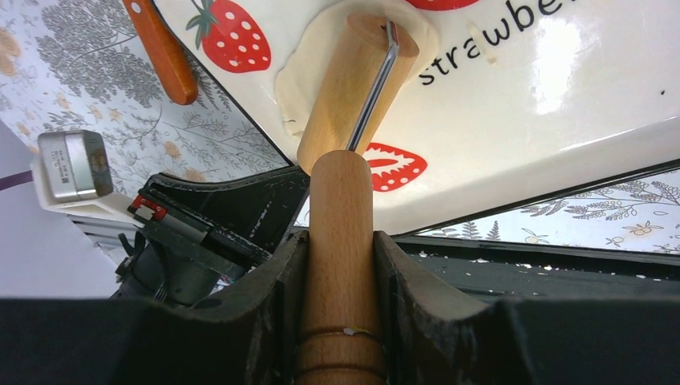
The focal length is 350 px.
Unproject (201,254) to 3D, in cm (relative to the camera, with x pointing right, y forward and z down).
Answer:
(-9.3, 22.6, 3.8)

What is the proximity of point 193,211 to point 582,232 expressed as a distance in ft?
0.878

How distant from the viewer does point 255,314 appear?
68 mm

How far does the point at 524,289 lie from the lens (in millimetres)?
298

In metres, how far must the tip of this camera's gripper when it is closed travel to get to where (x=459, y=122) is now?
0.119

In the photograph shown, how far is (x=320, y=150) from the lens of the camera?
0.205 metres

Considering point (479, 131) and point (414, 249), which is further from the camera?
point (414, 249)

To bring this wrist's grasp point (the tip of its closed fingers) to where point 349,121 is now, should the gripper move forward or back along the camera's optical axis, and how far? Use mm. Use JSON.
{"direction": "forward", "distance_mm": 38}

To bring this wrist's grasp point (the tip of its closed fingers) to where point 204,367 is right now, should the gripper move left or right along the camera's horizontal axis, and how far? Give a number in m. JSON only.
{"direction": "left", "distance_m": 0.020}

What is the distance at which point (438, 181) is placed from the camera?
10.03 inches

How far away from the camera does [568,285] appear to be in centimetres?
27.7

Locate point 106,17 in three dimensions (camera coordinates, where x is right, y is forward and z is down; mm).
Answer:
(-186, 270, -141)

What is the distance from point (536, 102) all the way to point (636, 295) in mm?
181

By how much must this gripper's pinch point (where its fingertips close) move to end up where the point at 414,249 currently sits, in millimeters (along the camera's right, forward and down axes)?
(65, 168, 30)

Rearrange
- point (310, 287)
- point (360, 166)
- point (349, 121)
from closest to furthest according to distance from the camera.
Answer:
1. point (310, 287)
2. point (360, 166)
3. point (349, 121)

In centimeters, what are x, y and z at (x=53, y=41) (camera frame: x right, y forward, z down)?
(-26.4, 31.2, -14.1)

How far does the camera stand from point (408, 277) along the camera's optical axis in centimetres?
9.3

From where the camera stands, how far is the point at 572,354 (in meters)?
0.031

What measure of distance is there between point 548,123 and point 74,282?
2.460ft

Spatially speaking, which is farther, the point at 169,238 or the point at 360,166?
the point at 169,238

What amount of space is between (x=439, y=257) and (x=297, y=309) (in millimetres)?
219

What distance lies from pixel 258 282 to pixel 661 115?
212mm

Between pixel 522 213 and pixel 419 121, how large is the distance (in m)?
0.102

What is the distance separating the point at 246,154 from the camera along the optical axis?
317 millimetres

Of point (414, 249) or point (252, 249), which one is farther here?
point (414, 249)

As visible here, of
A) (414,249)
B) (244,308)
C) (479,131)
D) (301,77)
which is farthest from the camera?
(414,249)

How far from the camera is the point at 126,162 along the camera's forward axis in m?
0.405
